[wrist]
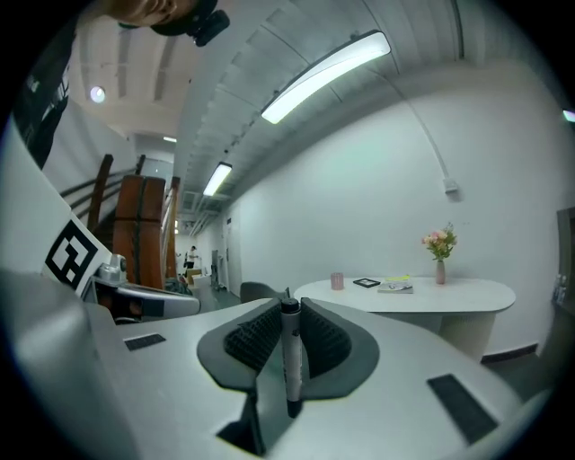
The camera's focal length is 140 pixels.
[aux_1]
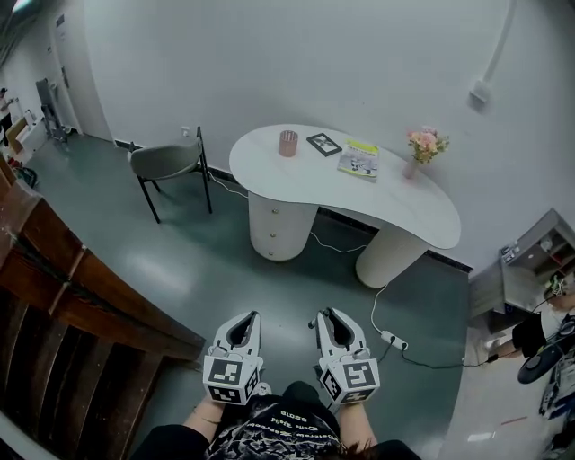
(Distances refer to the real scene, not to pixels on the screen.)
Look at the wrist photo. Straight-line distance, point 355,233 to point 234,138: 2.06 meters.
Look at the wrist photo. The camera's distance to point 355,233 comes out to 1.12 meters.
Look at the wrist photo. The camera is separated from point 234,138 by 1.71 meters.
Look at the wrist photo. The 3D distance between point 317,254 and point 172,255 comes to 2.37 meters.
